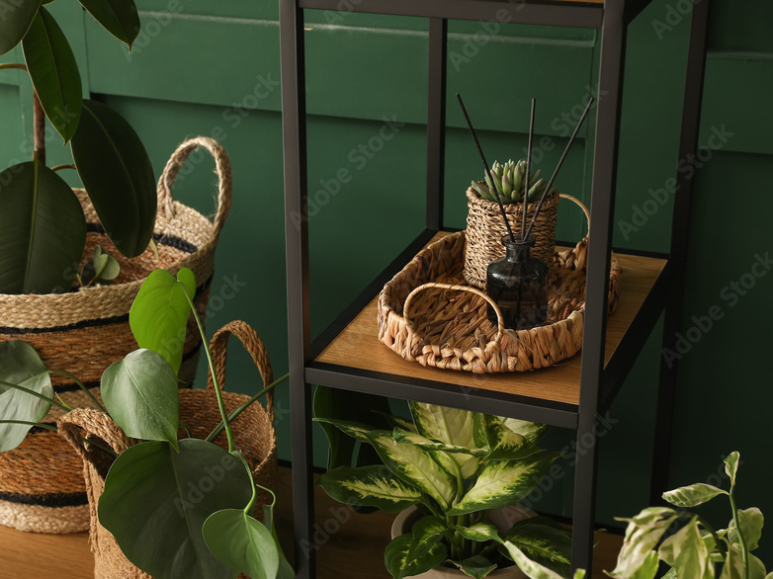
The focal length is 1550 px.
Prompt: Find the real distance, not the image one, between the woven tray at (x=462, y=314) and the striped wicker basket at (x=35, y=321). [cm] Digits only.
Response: 48.9

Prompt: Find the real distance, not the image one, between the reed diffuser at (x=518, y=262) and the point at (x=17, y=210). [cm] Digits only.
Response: 62.3

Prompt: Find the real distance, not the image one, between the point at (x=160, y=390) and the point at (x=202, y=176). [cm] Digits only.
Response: 64.9

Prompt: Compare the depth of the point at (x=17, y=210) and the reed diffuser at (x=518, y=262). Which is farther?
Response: point at (x=17, y=210)

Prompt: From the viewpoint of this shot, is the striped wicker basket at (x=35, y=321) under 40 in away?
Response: no

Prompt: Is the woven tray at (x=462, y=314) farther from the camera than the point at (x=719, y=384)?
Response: no

